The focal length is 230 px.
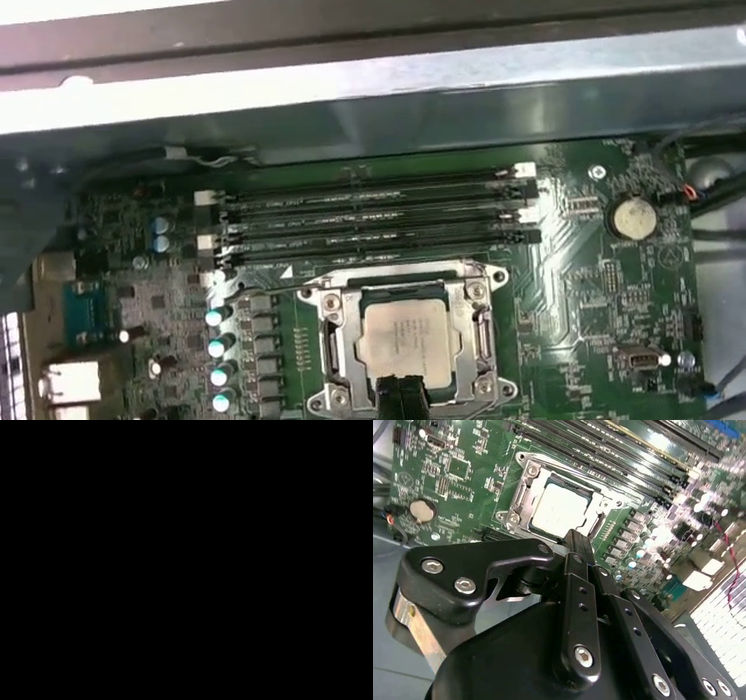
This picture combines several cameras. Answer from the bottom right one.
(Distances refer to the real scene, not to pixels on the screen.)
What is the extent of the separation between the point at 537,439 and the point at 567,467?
3.1cm

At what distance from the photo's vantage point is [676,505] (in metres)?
0.194

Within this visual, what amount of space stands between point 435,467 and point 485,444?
0.048m

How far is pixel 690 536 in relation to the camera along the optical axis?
224 millimetres

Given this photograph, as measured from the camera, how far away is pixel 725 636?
7.68 inches

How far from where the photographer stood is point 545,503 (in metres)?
0.201

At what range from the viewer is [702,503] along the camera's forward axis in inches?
8.04

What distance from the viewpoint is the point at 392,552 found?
208mm

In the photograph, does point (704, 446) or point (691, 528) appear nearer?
point (704, 446)

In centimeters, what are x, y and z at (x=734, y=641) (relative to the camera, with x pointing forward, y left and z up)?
(18.7, -14.4, -6.8)

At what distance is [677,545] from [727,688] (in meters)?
0.178

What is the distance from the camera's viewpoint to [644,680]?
0.208ft

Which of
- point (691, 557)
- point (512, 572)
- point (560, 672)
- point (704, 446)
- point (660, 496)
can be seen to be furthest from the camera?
point (691, 557)

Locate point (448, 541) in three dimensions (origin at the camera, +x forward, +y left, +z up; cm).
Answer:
(22.9, 10.9, 1.7)

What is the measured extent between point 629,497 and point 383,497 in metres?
0.232

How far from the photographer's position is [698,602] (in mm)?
231

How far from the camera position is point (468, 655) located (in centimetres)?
5.7

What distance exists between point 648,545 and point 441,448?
203mm

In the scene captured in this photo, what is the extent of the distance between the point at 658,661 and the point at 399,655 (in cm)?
15.5

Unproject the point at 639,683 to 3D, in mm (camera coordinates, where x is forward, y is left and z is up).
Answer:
(64, -23, -35)

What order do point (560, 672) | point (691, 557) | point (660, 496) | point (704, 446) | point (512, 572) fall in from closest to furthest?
point (560, 672), point (512, 572), point (704, 446), point (660, 496), point (691, 557)

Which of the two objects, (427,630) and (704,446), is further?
(704,446)
